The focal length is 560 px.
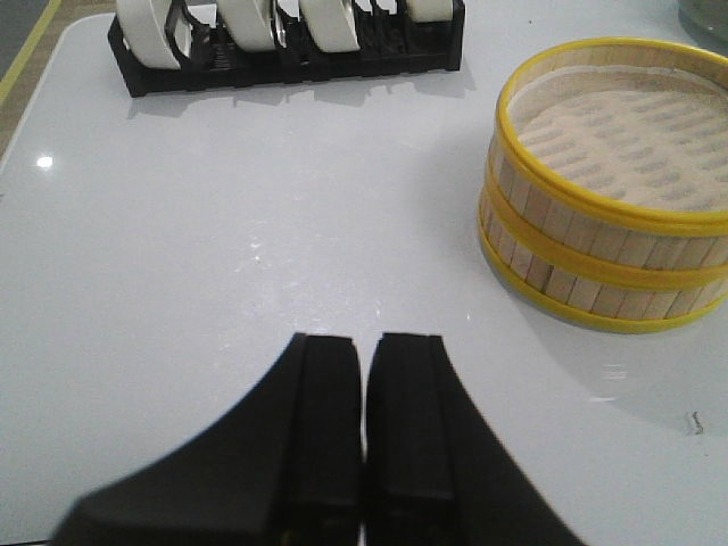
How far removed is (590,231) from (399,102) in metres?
0.34

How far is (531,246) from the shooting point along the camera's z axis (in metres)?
0.42

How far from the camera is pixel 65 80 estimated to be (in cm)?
70.9

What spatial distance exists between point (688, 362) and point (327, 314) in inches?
10.91

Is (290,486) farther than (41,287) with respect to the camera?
No

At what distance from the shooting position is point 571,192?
0.37m

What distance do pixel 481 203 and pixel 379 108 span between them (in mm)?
211

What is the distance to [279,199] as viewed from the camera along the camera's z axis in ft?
1.81

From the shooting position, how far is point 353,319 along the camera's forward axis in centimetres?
45.6

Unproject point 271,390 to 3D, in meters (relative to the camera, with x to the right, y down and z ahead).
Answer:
(-0.015, 0.023, 0.092)

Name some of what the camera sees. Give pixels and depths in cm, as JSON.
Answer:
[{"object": "pale paper liner", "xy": [620, 143], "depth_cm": 44.6}]

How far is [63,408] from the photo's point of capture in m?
0.42

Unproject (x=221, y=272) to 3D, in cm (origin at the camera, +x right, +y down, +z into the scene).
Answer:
(-12.7, 2.2, 49.4)

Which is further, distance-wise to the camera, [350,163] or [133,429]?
[350,163]

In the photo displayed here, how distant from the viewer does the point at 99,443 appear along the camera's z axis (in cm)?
39.7

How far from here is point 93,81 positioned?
2.309 feet

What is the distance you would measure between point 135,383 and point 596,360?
34.9cm

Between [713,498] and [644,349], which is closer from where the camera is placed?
[713,498]
